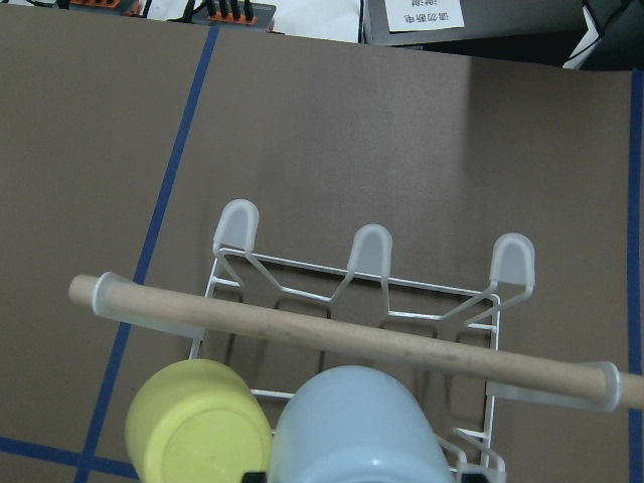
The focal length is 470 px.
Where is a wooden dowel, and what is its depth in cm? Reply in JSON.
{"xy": [305, 331], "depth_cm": 19.6}
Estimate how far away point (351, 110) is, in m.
0.427
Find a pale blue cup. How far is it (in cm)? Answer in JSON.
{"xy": [354, 427], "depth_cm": 15.1}
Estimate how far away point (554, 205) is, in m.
0.395
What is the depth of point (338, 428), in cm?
15.2
